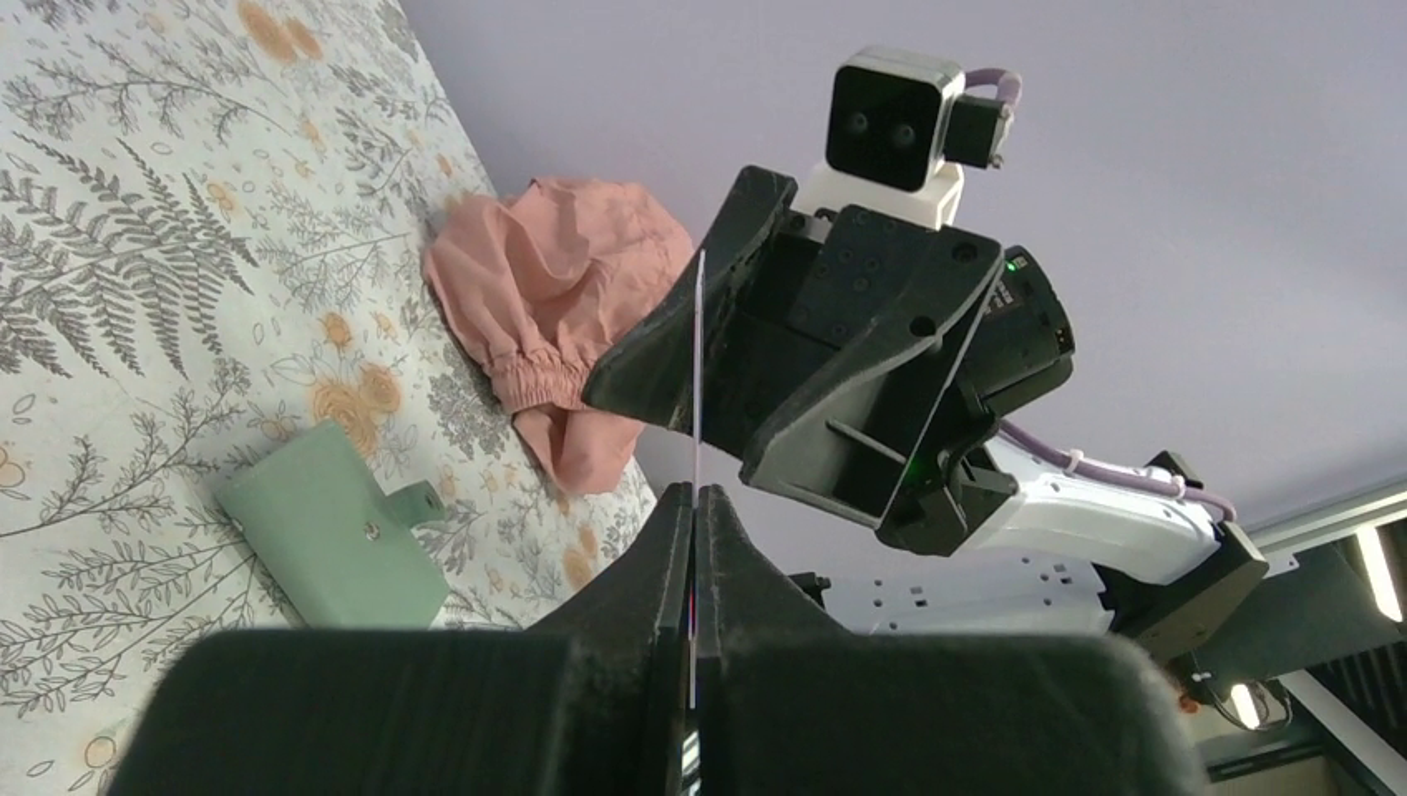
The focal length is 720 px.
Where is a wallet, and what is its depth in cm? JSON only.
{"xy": [329, 529], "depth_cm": 29.6}
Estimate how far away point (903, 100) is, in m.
0.248
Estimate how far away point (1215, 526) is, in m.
0.444
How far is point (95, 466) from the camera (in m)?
0.237
